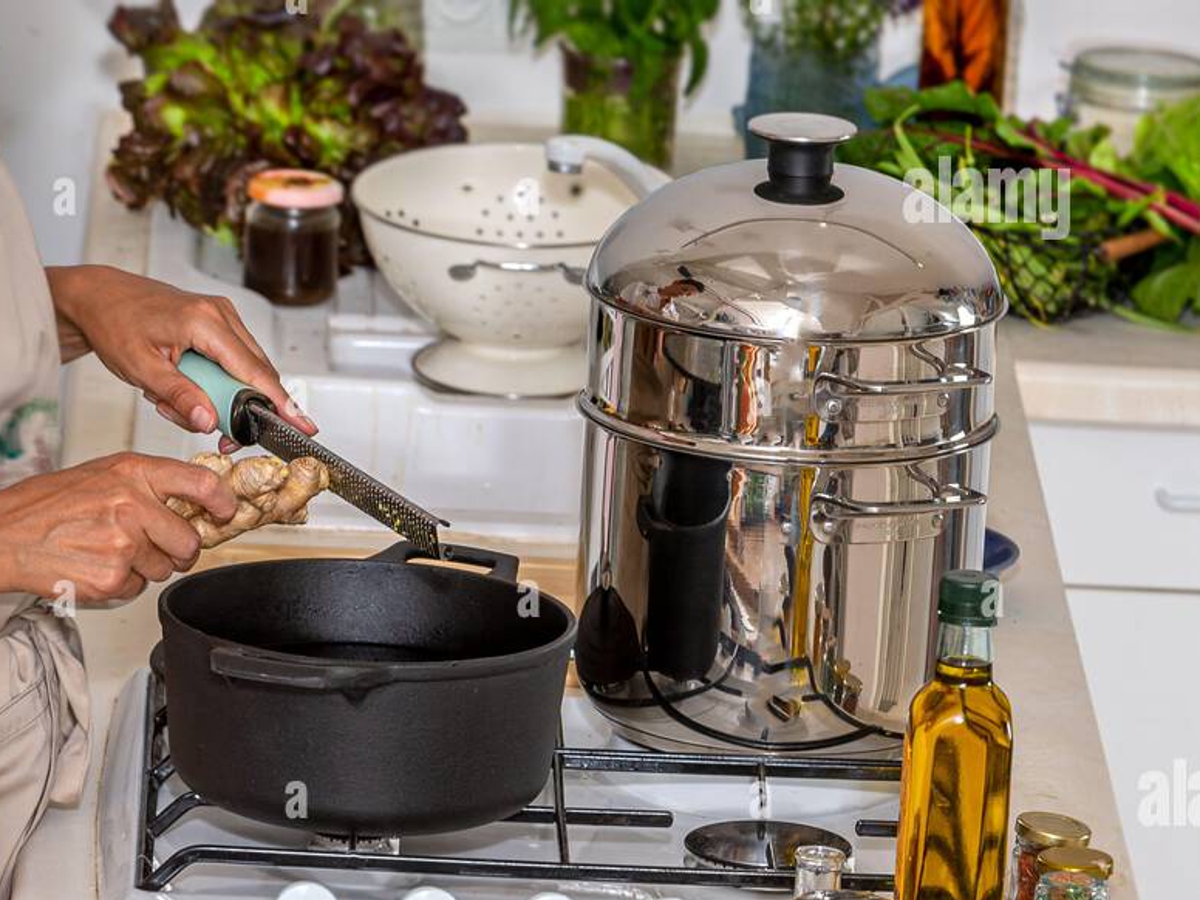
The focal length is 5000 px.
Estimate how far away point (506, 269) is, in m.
4.034
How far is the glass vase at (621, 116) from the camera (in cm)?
469.6
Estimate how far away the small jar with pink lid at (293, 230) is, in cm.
417.2
